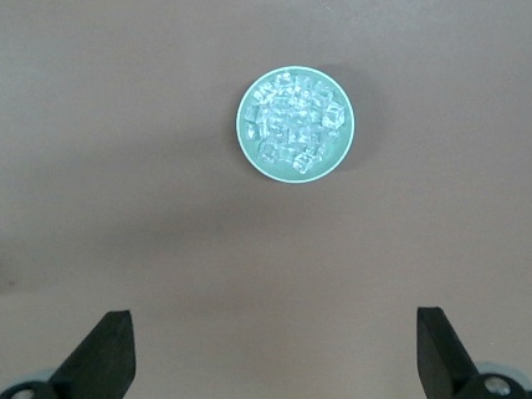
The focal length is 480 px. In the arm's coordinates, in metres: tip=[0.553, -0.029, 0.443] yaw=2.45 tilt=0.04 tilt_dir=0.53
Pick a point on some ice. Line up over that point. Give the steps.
Ice: pixel (293, 122)
Going straight down, the gripper lands at: (299, 139)
Offset right in the image: about -0.006 m
Offset up in the image: about 0.020 m
Image right, in the arm's axes = (cos(yaw), sin(yaw)) = (cos(2.45), sin(2.45)) = (-0.770, 0.638)
Image up, in the arm's axes = (-sin(yaw), cos(yaw)) = (-0.638, -0.770)
Move = offset right * image right + offset up * image up = -0.006 * (-0.770, 0.638) + 0.020 * (-0.638, -0.770) = (-0.008, -0.019) m
Target = tip + move = (0.553, -0.029) + (-0.008, -0.019) = (0.545, -0.048) m
Distance to move = sqrt((-0.008)^2 + (-0.019)^2) = 0.021 m
Lined up already (within 0.02 m)? 0.021 >= 0.02, so no
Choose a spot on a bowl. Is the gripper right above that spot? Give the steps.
Bowl: pixel (241, 127)
Going straight down, the gripper lands at: (299, 139)
Offset right in the image: about -0.065 m
Offset up in the image: about 0.017 m
Image right, in the arm's axes = (cos(yaw), sin(yaw)) = (cos(2.45), sin(2.45)) = (-0.770, 0.638)
Image up, in the arm's axes = (-sin(yaw), cos(yaw)) = (-0.638, -0.770)
Move = offset right * image right + offset up * image up = -0.065 * (-0.770, 0.638) + 0.017 * (-0.638, -0.770) = (0.039, -0.055) m
Target = tip + move = (0.553, -0.029) + (0.039, -0.055) = (0.592, -0.084) m
Distance to move = sqrt(0.039^2 + (-0.055)^2) = 0.067 m
Lined up (within 0.02 m)? 0.067 >= 0.02, so no
